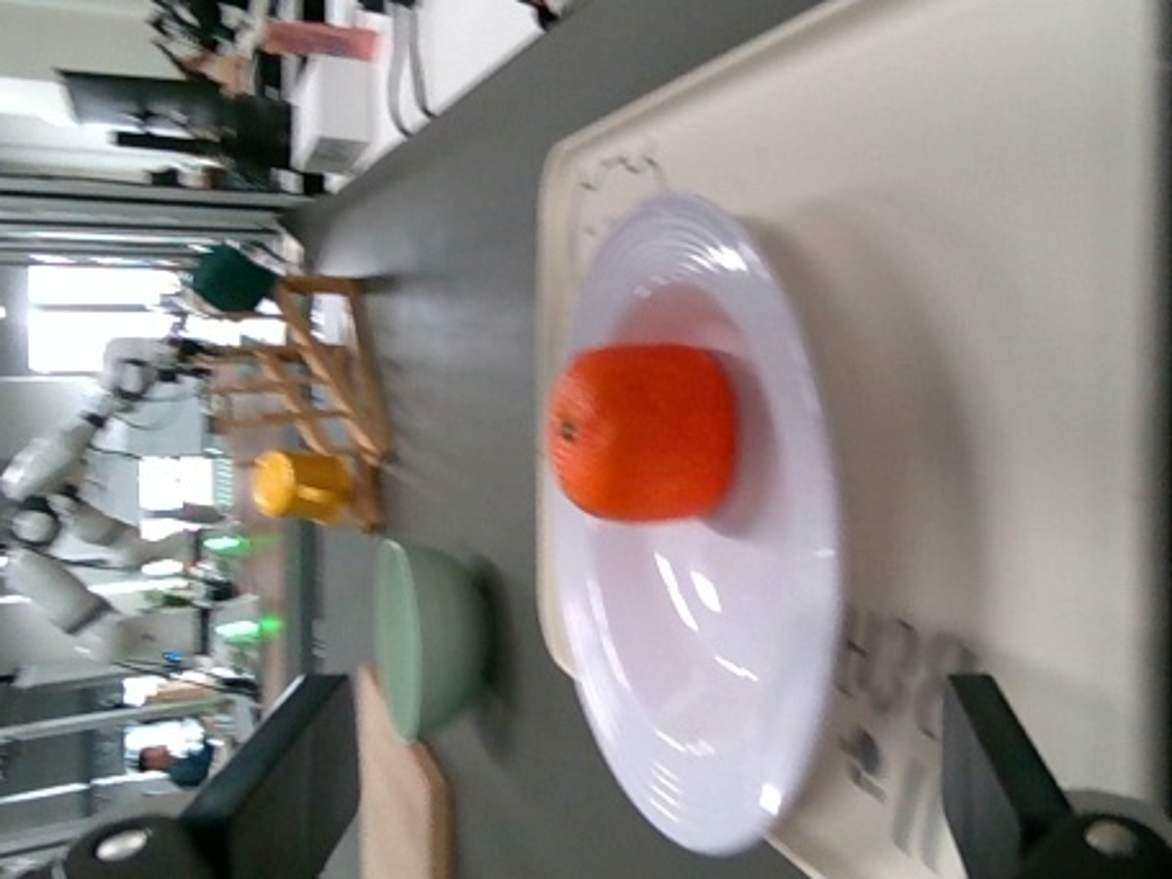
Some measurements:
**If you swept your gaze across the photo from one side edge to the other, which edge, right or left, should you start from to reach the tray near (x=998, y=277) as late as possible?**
left

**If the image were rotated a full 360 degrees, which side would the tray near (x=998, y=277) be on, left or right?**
right

